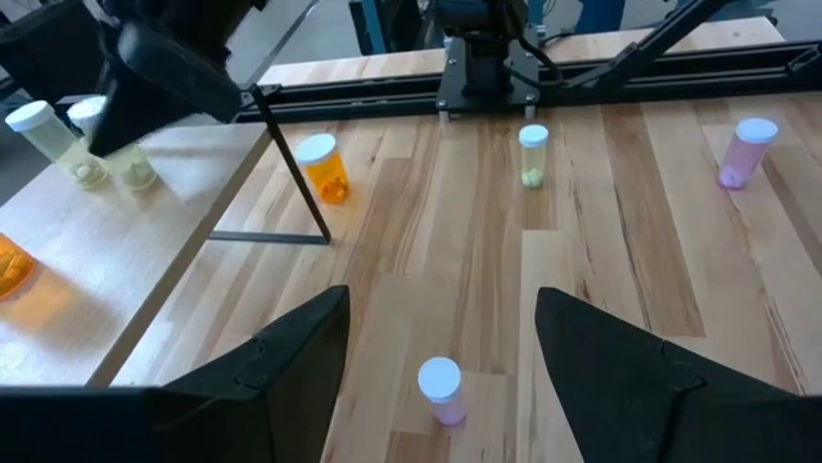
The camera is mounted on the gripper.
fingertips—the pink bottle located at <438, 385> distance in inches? 6.2
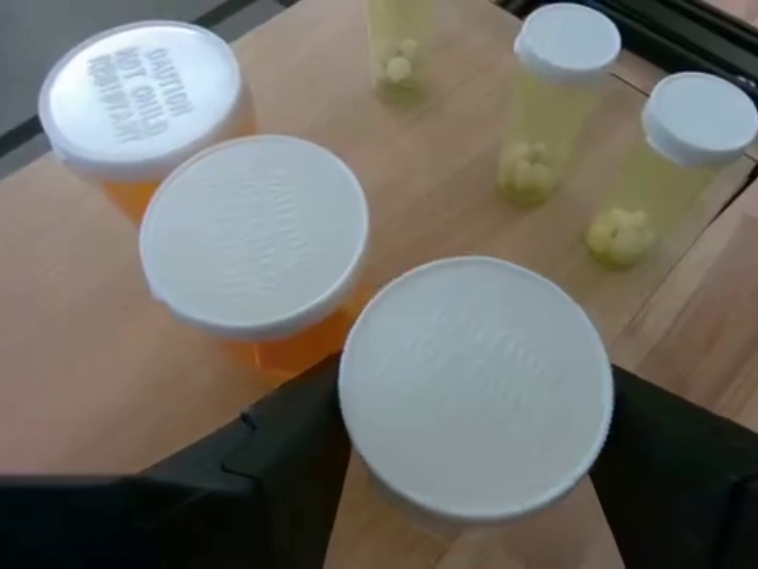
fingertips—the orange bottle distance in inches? 1.1
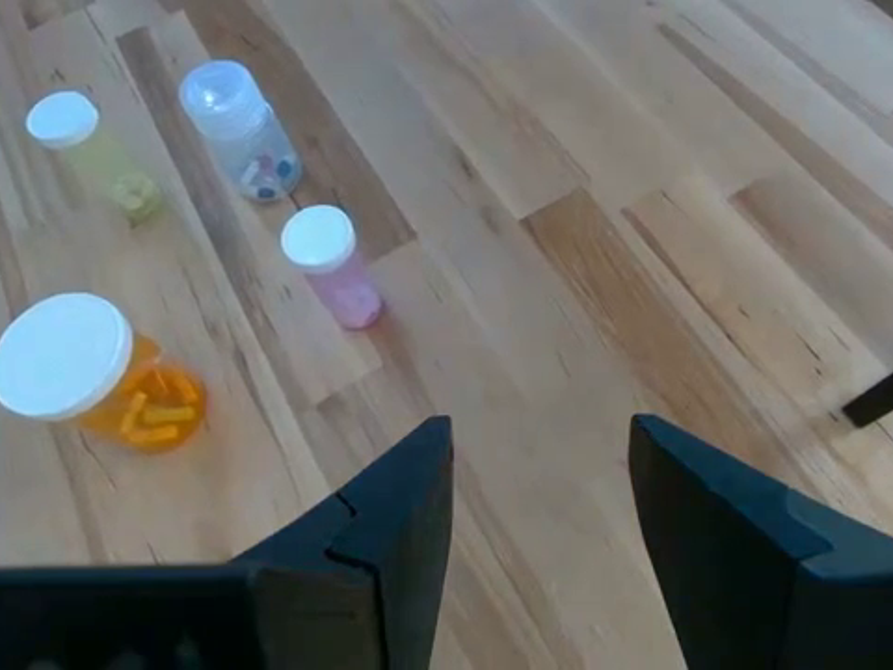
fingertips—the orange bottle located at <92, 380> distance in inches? 6.6
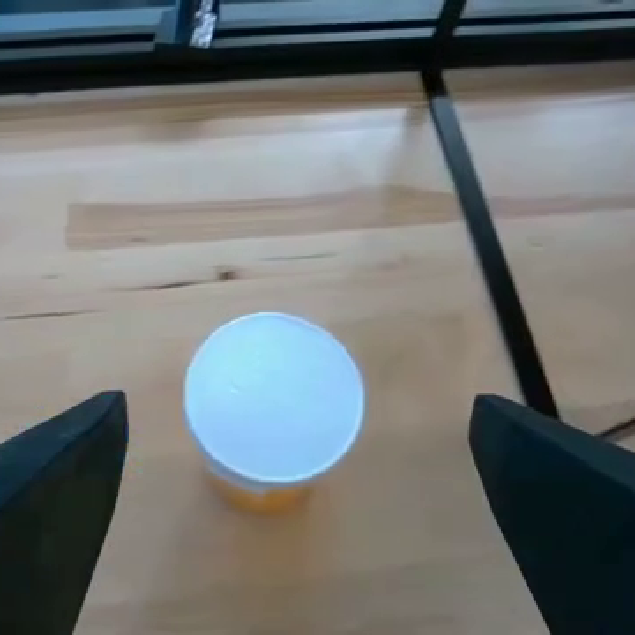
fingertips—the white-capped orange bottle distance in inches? 1.6
